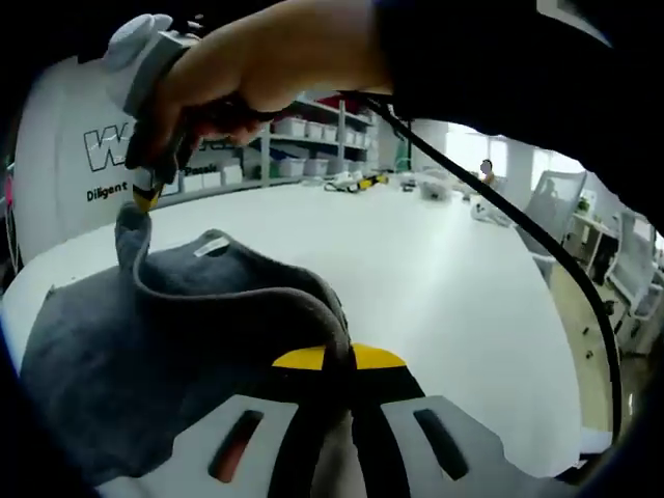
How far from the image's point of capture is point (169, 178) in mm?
144

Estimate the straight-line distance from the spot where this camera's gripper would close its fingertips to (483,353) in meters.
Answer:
0.122

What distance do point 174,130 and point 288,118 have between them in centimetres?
284.4

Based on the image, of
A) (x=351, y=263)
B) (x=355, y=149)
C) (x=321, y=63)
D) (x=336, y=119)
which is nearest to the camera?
(x=321, y=63)

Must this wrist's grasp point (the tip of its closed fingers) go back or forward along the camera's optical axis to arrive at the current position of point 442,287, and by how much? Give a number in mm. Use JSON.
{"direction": "forward", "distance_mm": 100}

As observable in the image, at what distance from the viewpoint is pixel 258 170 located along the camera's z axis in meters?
2.827

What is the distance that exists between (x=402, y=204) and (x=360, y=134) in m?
3.632

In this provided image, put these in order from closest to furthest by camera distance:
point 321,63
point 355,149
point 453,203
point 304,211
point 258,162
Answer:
point 321,63, point 304,211, point 453,203, point 258,162, point 355,149

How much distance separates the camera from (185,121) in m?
0.122

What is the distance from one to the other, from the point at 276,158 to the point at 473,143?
442.2 cm

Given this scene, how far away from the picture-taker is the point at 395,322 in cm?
17.4

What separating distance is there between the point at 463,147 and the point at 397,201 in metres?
4.971

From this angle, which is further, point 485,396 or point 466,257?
point 466,257

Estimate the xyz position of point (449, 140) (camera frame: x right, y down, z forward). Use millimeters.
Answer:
(2741, -2610, 4335)

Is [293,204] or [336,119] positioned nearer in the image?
[293,204]

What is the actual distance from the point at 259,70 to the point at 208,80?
0.117 feet

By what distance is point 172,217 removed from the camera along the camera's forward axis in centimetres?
55.2

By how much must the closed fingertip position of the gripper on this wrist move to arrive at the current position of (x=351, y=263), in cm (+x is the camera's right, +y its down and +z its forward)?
(2.2, -3.2, 16.0)

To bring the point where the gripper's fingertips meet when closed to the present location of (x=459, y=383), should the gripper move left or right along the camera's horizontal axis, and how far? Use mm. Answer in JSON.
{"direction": "right", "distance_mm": 84}

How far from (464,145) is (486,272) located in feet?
17.881

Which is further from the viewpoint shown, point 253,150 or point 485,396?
point 253,150

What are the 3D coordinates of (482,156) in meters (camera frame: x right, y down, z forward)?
(3.444, -2.175, 3.988)

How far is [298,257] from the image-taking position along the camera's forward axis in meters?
0.295

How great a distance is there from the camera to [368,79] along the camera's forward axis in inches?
3.86

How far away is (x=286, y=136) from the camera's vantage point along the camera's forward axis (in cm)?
244.9

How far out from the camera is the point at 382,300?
0.674ft

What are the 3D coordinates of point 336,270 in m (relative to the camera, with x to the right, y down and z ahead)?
(0.001, 0.025, 0.264)
